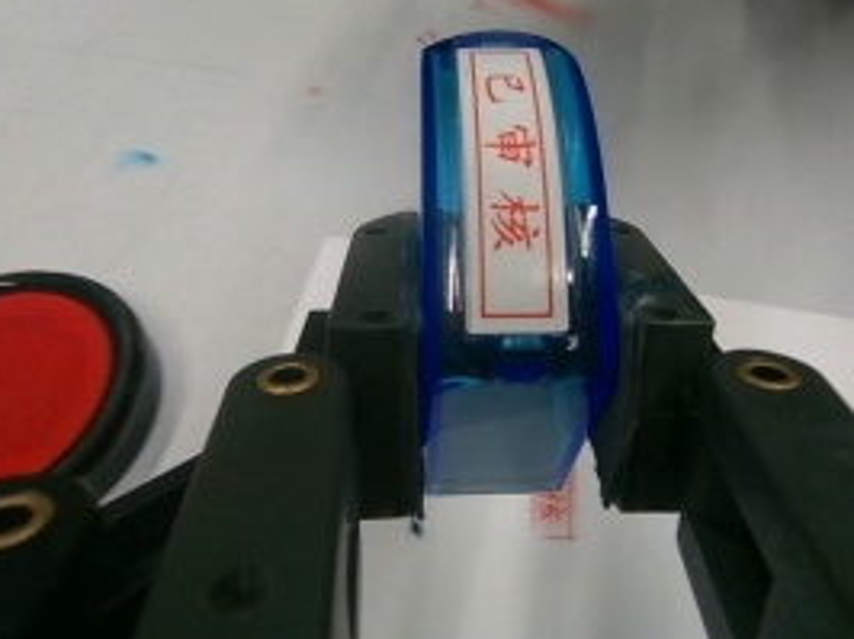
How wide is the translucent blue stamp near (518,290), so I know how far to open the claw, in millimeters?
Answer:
~25 mm
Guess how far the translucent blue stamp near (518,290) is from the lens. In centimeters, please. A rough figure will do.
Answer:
~9 cm
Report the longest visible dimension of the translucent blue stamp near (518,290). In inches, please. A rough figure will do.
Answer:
~3 in
